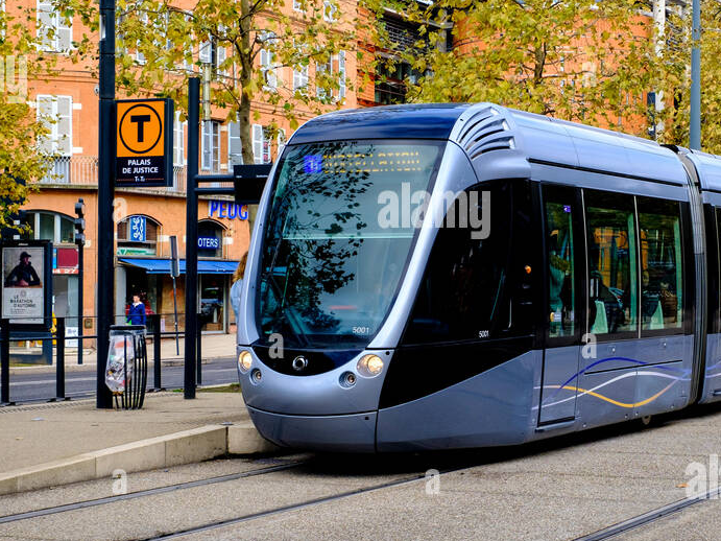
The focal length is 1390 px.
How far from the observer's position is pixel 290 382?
1106cm

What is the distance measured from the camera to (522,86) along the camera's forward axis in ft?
76.6

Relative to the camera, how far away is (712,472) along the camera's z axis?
11.1m

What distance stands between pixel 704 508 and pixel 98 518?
13.4 feet

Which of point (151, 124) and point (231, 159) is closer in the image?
point (151, 124)

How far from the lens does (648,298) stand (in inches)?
558

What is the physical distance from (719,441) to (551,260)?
9.14 ft

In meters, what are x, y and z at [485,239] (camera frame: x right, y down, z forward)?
(1.04, -0.25, 11.44)

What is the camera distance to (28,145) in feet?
122

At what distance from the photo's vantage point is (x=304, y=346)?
11068 mm

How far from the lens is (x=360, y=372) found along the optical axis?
35.4 ft

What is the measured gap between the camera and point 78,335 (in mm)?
19935

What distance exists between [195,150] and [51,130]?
3058 cm

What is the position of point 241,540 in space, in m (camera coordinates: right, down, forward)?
(-0.71, 1.62, 8.37)

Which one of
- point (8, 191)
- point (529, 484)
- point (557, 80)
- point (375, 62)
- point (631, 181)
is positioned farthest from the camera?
point (8, 191)

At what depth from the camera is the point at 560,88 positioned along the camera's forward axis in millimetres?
26185

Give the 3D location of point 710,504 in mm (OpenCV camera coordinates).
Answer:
(2418, 1622, 9499)

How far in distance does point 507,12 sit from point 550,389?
11.8 metres

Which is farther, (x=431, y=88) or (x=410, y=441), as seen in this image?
(x=431, y=88)

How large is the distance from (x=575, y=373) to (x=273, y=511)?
13.5ft

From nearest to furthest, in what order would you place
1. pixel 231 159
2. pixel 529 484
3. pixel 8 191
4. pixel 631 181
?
pixel 529 484 → pixel 631 181 → pixel 8 191 → pixel 231 159

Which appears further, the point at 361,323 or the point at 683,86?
the point at 683,86

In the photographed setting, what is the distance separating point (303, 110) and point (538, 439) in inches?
1631
